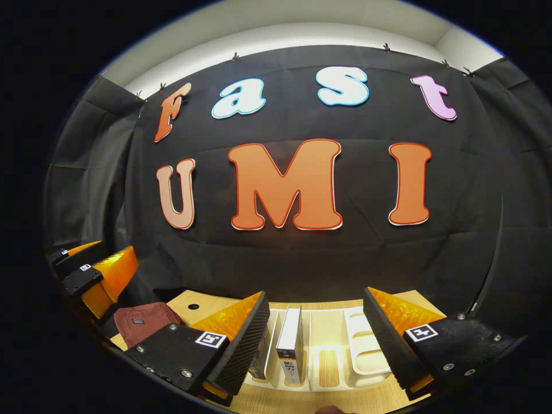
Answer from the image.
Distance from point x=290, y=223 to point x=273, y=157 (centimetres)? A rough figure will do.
24 centimeters
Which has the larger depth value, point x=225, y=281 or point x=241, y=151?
point x=225, y=281
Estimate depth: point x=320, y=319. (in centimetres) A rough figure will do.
36 centimeters
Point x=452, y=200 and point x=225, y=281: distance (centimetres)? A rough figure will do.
97 centimeters
